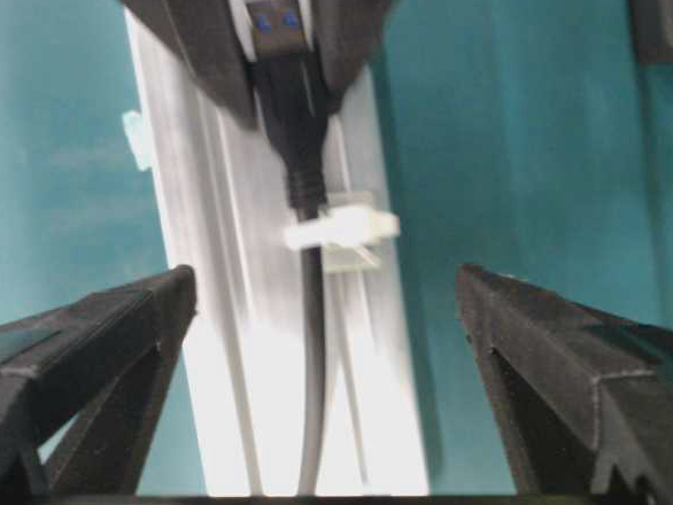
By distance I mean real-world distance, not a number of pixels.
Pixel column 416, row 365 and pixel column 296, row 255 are 5.4 centimetres apart.
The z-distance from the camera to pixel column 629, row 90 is 22.9 centimetres.
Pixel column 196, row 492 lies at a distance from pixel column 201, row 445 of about 3.0 centimetres.
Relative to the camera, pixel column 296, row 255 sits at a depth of 20.5 centimetres.
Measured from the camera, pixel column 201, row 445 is 20.2 centimetres away.
